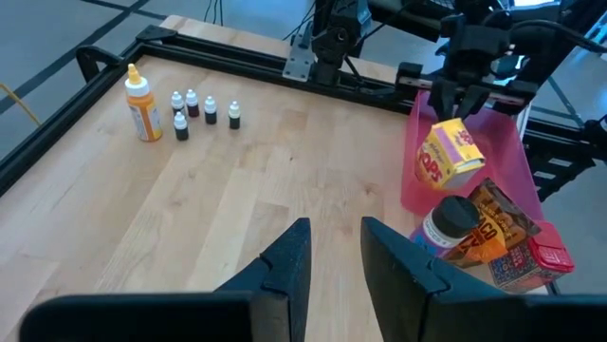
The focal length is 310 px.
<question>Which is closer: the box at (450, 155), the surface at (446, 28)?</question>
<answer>It looks like the box at (450, 155) is nearer.</answer>
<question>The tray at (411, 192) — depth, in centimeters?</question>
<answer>That's 44 centimeters.</answer>
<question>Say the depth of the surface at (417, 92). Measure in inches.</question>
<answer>23 inches, roughly.</answer>
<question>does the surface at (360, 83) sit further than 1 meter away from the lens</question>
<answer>no</answer>
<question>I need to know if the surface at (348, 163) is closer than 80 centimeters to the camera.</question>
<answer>yes</answer>
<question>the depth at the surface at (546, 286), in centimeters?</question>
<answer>43 centimeters.</answer>
